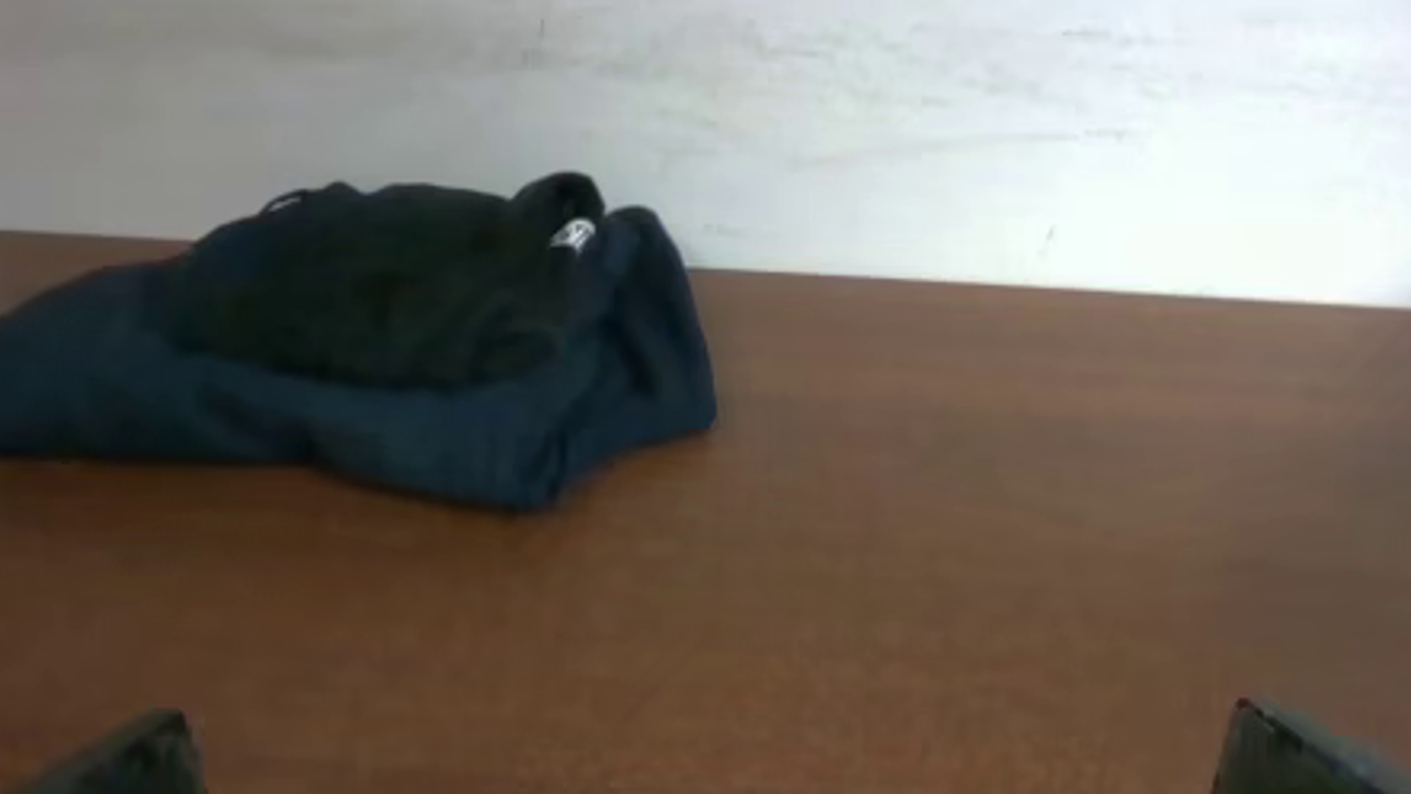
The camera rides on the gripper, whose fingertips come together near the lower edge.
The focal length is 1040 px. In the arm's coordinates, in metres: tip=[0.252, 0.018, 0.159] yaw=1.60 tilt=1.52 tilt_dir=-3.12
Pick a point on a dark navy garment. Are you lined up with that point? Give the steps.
Dark navy garment: pixel (71, 385)
Where the gripper would land if it went straight down: below the picture
Offset right in the picture ≈ -0.252 m
Offset up in the picture ≈ 0.292 m
Picture right, in the arm's axes = (cos(yaw), sin(yaw)) = (cos(1.60), sin(1.60)) = (-0.029, 1.000)
Picture up, in the arm's axes = (-sin(yaw), cos(yaw)) = (-1.000, -0.029)
Move = offset right × picture right + offset up × picture up = -0.252 × (-0.029, 1.000) + 0.292 × (-1.000, -0.029) = (-0.285, -0.260) m
New position = tip + move = (0.252, 0.018) + (-0.285, -0.260) = (-0.033, -0.242) m
Distance to move = √((-0.285)² + (-0.260)²) = 0.386 m
Lined up (within 0.02 m)? 0.386 ≥ 0.02, so no
